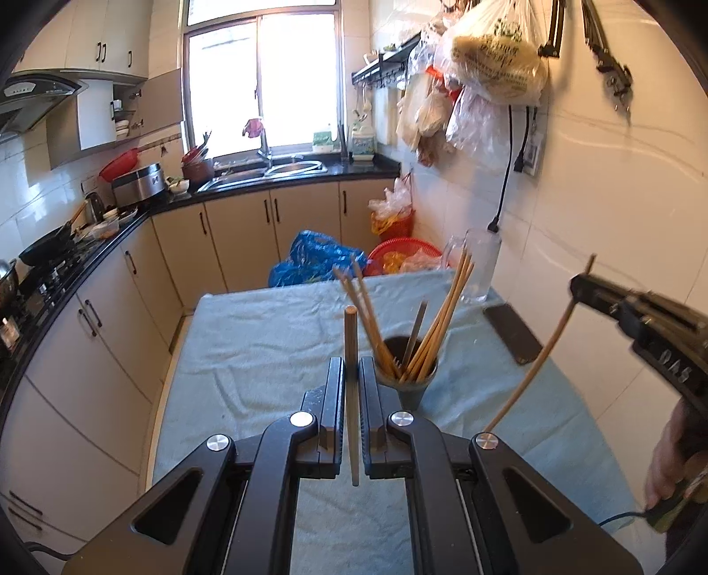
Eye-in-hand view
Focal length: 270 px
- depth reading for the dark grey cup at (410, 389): 11.9 inches
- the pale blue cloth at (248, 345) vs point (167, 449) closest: Point (167, 449)
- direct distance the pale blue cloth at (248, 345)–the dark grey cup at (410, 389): 12.3 inches
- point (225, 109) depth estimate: 57.2 inches
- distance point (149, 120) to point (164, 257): 41.7 inches
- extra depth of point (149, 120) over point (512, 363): 31.0 inches
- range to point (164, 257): 53.1 inches
